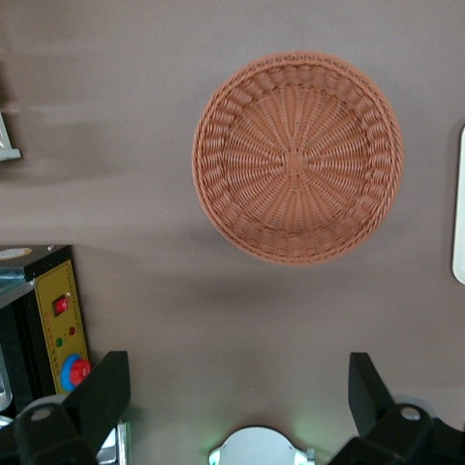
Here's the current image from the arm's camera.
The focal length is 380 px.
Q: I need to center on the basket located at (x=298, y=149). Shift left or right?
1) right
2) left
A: 1
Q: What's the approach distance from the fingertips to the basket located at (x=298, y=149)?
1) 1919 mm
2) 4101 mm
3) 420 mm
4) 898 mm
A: 3
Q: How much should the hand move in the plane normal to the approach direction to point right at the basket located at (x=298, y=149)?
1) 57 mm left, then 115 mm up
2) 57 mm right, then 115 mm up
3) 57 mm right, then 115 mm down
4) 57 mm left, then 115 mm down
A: 2
